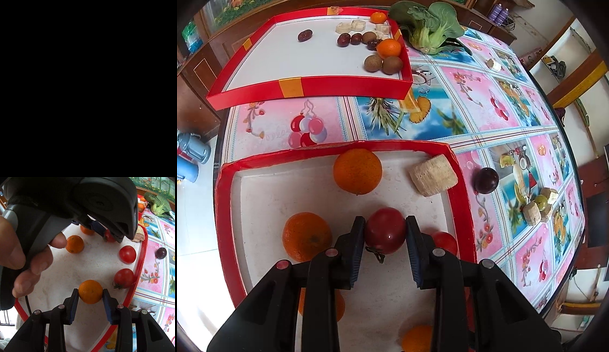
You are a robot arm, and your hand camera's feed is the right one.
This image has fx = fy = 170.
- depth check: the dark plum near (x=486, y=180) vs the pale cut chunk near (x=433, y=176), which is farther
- The dark plum sits farther back.
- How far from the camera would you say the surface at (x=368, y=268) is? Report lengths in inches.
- Close to 4.7in.
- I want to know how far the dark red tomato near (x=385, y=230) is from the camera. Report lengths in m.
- The dark red tomato near (x=385, y=230) sits about 0.103m away.
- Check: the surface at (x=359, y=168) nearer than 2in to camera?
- No
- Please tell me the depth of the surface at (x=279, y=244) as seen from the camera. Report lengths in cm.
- Its depth is about 10.9cm.
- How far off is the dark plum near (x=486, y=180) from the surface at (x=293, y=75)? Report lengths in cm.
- Estimated: 25.5cm.
